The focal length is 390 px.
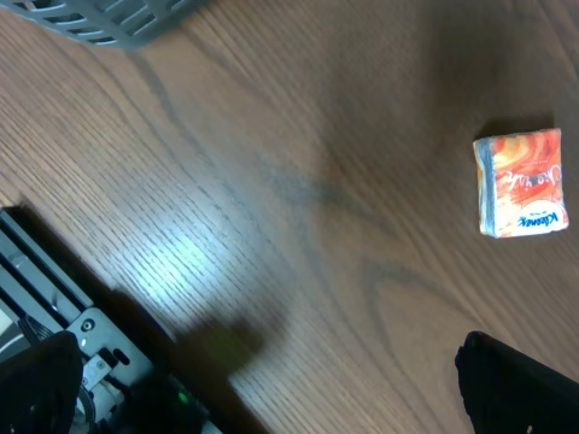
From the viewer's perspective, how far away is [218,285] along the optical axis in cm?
31.6

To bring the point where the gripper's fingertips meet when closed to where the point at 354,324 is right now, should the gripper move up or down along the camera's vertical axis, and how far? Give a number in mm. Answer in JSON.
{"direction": "down", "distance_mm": 53}

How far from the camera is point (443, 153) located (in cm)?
31.2

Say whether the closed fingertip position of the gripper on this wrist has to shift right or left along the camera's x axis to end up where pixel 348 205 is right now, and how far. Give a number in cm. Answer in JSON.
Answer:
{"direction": "right", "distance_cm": 5.2}

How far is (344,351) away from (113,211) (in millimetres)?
219

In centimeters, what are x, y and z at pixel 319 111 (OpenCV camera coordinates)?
(2.2, -8.2, 30.8)

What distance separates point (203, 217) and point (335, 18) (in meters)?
0.186

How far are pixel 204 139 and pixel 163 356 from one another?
0.182m

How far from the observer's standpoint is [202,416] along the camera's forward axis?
0.294m

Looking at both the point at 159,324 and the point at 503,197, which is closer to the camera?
the point at 503,197

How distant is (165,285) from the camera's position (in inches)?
12.39

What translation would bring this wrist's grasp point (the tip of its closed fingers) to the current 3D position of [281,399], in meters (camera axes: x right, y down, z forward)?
(0.000, 0.117, 0.228)

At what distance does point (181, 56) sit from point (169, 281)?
18.0cm

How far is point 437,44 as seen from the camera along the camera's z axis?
307mm

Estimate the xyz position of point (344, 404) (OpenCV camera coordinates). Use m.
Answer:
(0.045, 0.154, 0.324)

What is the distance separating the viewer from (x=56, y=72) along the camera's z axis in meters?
0.302

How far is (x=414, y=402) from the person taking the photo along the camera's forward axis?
32.5 centimetres

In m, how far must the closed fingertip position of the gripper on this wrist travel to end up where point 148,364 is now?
0.230

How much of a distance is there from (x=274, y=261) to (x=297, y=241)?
0.079ft

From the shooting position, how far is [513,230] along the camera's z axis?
0.289m

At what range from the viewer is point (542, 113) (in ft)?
1.025

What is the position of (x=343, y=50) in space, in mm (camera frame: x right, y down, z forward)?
(41, -129, 306)

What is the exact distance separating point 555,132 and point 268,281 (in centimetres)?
23.5

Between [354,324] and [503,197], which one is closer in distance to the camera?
[503,197]

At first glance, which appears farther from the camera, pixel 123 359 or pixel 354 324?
pixel 354 324
